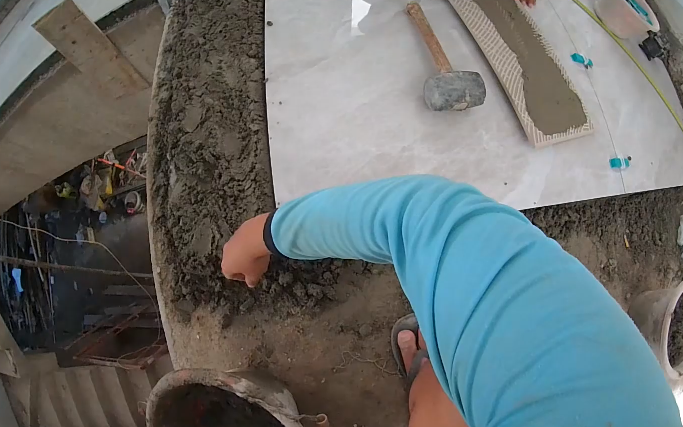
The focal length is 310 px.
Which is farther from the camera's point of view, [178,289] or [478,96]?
[178,289]

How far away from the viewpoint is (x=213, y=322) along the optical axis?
544 mm

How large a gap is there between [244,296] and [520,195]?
0.56 meters

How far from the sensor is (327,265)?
1.770 ft

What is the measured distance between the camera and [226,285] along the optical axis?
1.796 ft

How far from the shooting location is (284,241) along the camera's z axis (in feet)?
1.14

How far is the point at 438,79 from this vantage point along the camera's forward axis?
1.547 feet

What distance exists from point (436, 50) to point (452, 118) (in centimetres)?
14.1

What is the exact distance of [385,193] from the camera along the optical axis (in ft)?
0.87

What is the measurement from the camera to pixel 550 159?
0.51 meters

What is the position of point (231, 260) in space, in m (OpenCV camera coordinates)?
(-0.163, 0.065, 0.429)

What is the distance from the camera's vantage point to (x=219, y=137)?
541mm

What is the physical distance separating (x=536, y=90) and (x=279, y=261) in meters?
0.63

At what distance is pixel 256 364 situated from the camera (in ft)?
1.75

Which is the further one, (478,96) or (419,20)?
(419,20)

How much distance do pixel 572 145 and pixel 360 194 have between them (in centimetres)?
54.3

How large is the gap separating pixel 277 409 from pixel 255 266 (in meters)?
0.20

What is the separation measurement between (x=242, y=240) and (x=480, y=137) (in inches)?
17.82

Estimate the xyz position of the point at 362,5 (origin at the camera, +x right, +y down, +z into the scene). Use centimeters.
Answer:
(3.1, -46.3, 56.6)

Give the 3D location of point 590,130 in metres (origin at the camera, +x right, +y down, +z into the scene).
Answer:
(0.566, -0.213, 0.521)

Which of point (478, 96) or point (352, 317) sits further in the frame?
point (352, 317)
